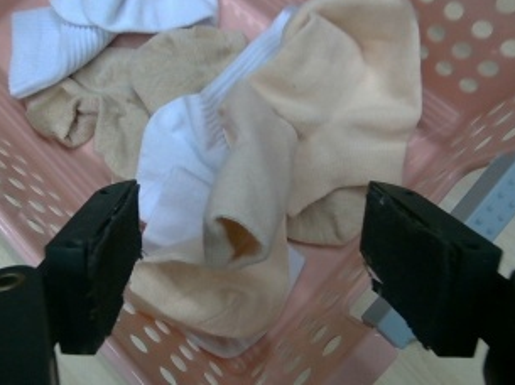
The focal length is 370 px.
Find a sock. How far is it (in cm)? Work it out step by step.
Pixel: (56, 44)
Edges: (12, 53), (97, 53)
Apparent size = 97 − 12 = 85 px
Physical size ≈ 5.4 cm
Distance from the camera = focal length × physical size / apparent size = 370 × 5.4 / 85 = 23.5 cm
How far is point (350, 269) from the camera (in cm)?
17.6
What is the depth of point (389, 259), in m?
0.08
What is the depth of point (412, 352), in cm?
18.4
